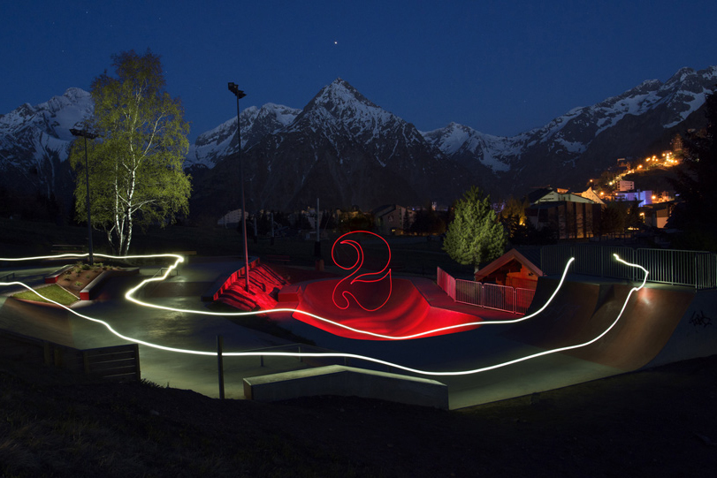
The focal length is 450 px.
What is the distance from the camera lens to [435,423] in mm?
7984

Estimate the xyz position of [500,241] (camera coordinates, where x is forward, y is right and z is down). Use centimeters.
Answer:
(3102, 980, 18)

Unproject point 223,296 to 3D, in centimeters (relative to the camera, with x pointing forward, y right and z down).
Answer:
(2166, -651, 276)

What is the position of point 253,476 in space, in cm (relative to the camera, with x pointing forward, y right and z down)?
(437, -102, 231)

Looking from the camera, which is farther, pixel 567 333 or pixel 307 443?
pixel 567 333

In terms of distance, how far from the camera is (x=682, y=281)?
521 inches

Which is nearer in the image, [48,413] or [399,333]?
[48,413]

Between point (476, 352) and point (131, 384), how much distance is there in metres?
10.4

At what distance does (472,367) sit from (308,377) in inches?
234

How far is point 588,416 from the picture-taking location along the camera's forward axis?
27.6 feet

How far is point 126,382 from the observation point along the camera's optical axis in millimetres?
7219

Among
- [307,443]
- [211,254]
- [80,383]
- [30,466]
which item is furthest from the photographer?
[211,254]

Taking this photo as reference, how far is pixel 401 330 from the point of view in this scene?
23.1 meters

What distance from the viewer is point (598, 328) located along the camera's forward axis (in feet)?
44.2

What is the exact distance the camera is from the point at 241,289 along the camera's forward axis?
903 inches

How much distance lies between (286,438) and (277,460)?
0.94 meters

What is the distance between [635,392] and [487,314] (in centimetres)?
1027

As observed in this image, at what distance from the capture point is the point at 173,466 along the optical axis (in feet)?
13.9

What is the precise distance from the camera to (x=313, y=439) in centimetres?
602

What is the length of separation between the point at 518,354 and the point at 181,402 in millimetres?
10318

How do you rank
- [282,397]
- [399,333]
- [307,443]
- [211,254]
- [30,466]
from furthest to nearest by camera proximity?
1. [211,254]
2. [399,333]
3. [282,397]
4. [307,443]
5. [30,466]

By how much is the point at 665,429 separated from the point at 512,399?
2.97m

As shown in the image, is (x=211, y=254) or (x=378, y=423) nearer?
(x=378, y=423)
